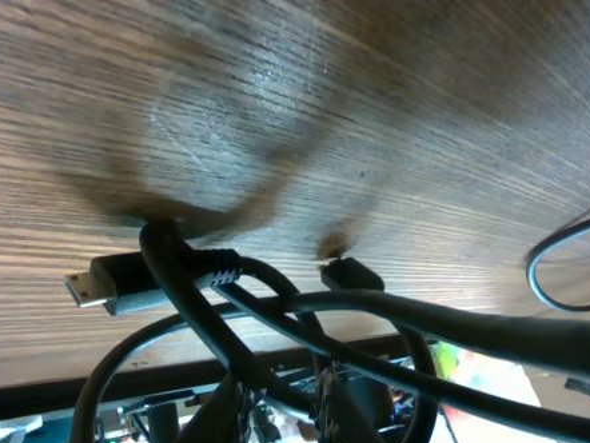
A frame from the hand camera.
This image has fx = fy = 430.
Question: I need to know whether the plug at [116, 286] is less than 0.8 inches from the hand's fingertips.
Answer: No

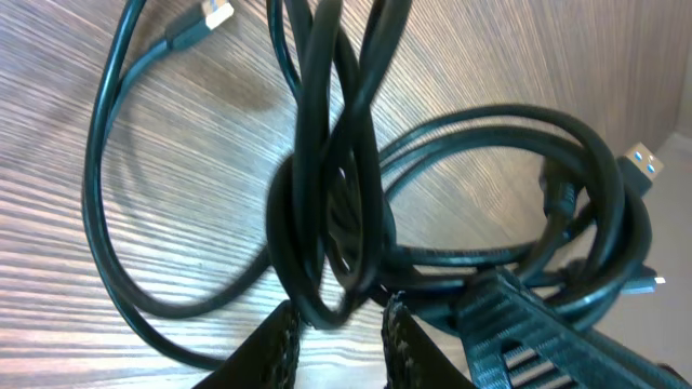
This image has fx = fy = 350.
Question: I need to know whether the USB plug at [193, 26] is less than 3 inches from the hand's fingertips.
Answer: No

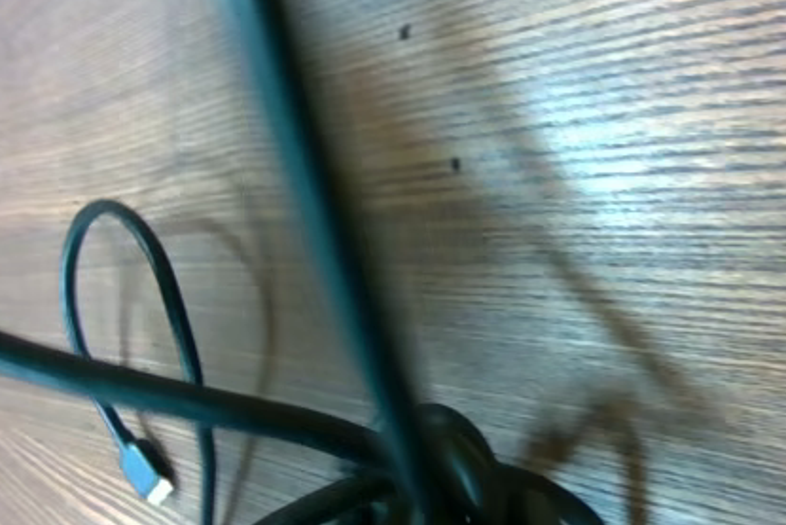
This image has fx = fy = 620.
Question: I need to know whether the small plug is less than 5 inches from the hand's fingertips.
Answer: No

